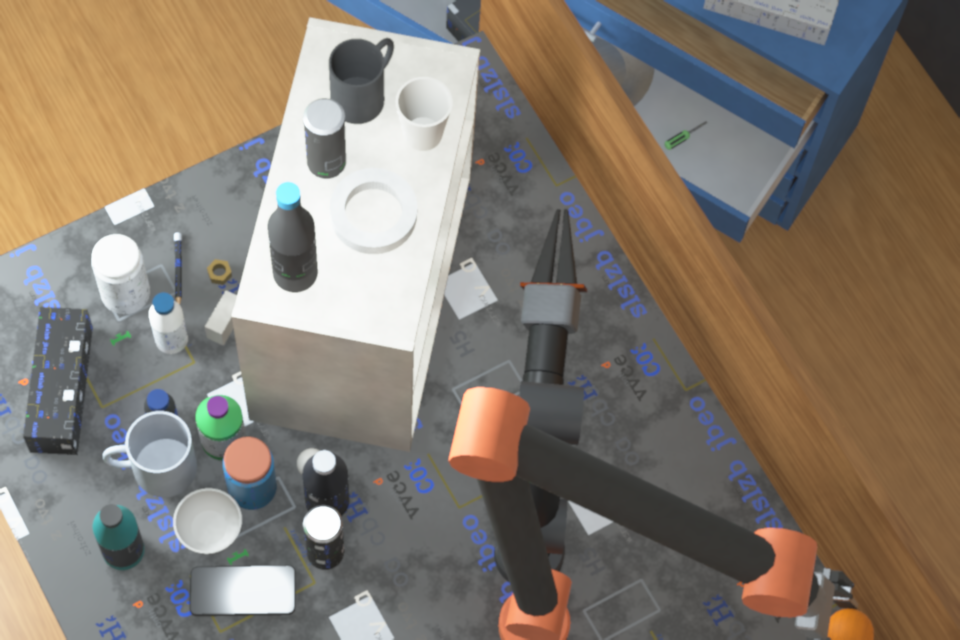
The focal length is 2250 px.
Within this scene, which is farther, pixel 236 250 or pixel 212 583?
pixel 236 250

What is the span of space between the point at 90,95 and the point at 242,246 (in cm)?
95.0

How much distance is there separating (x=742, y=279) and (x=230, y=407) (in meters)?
0.73

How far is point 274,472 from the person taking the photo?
3140 millimetres

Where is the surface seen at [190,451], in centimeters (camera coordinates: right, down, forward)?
(-40.3, 18.3, 312.9)

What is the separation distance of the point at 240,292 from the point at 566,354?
595mm

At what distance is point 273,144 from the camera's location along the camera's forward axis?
3430mm

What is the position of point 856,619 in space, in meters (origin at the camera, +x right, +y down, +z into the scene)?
(0.476, 0.378, 2.843)

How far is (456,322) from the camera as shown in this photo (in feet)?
10.90

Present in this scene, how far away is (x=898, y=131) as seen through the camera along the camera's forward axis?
4213 mm

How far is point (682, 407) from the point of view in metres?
3.28

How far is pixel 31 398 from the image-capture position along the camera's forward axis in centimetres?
318.0

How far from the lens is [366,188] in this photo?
9.769 ft

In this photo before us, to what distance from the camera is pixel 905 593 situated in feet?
9.67

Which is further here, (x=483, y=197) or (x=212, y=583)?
(x=483, y=197)

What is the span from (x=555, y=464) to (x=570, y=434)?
39.0cm

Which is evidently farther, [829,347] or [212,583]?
[829,347]
